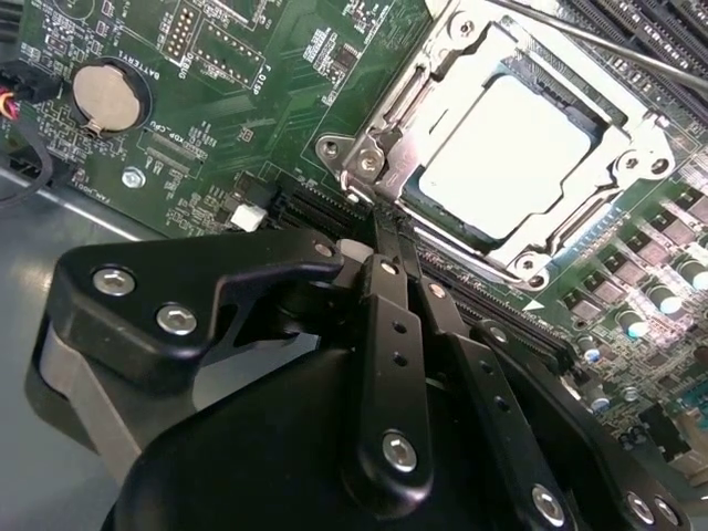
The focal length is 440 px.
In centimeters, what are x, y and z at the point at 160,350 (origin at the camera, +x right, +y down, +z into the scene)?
(-2.8, 1.3, 6.5)

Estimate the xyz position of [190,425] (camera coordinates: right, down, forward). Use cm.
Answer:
(-2.2, 2.2, 6.1)

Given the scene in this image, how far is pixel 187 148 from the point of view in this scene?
0.146m

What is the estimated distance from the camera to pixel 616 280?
0.166 metres

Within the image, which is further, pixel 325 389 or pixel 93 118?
pixel 93 118

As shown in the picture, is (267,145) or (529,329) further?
(529,329)

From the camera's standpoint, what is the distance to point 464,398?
8.5 centimetres

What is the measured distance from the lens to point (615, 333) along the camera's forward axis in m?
0.183

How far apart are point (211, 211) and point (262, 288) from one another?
74 millimetres

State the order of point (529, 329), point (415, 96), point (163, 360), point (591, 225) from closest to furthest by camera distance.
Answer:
point (163, 360)
point (415, 96)
point (591, 225)
point (529, 329)

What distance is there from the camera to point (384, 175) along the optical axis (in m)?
0.141

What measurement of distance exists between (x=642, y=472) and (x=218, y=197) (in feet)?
0.464

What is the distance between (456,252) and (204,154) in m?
0.095

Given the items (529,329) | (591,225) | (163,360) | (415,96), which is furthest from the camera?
(529,329)

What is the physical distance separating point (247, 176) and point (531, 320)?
0.126 meters

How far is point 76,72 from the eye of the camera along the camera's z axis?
0.437ft

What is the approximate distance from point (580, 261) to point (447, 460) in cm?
12.0

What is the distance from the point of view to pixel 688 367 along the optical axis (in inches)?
7.57

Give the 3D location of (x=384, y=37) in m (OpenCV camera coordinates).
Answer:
(0.009, -0.066, 0.127)

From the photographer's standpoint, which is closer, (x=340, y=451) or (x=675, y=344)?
(x=340, y=451)

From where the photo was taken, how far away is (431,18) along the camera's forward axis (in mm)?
123

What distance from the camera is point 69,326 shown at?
66mm

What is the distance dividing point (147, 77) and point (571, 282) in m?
0.166
